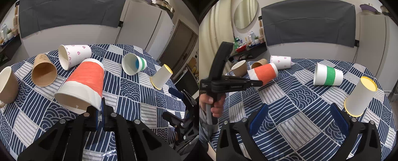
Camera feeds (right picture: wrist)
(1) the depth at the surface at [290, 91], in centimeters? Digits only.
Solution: 23.7
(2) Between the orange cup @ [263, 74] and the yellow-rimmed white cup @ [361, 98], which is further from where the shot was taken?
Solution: orange cup
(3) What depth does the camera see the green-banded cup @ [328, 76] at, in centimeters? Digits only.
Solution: 20.9
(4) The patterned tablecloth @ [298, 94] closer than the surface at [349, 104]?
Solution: no
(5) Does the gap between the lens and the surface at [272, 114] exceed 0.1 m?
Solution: yes
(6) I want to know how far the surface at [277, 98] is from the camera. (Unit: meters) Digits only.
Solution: 0.223
